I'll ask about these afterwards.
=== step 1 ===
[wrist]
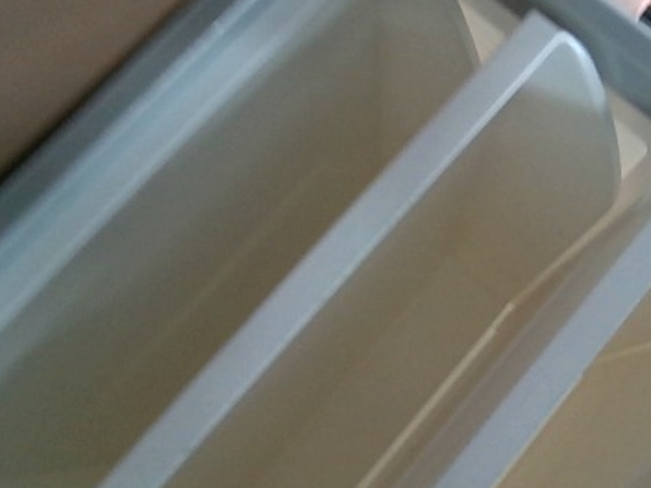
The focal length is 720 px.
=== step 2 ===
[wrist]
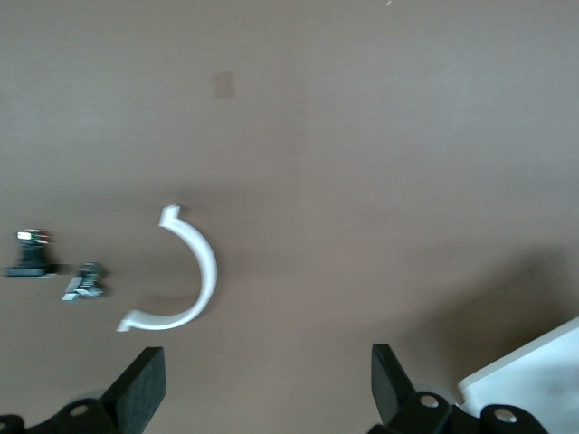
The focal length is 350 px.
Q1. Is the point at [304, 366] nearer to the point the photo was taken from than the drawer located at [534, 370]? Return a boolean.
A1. False

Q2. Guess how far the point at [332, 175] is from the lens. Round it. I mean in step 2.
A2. Looks like 45 centimeters.

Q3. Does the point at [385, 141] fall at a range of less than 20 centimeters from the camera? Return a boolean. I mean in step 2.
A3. False

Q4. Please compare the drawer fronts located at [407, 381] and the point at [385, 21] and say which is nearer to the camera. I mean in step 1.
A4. the point at [385, 21]

